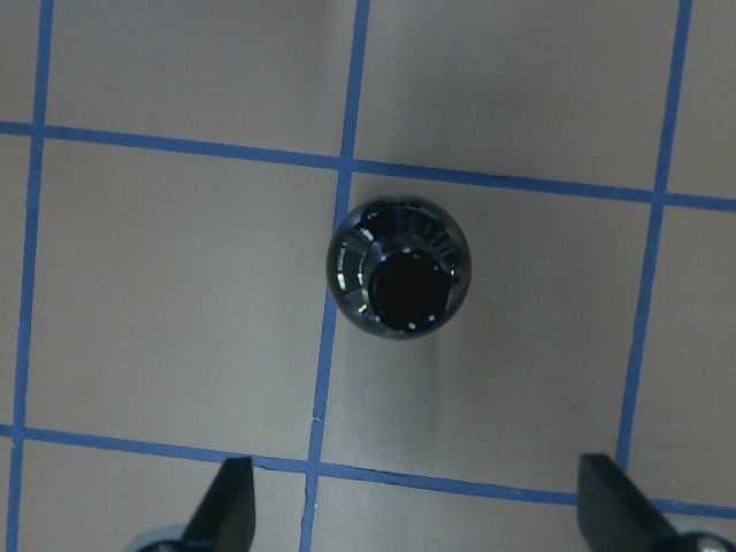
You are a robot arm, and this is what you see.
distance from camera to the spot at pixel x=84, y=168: 16.1 in
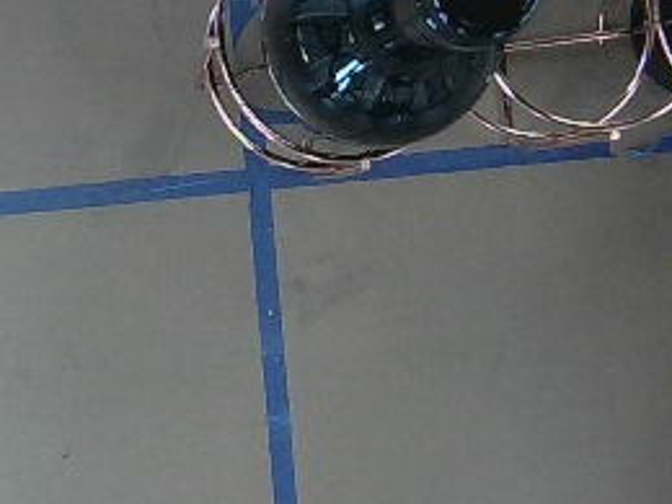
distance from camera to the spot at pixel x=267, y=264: 20.1 in
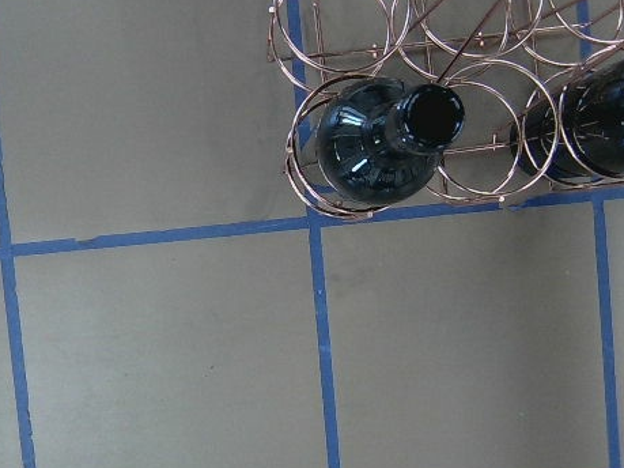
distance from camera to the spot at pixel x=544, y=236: 20.7 in
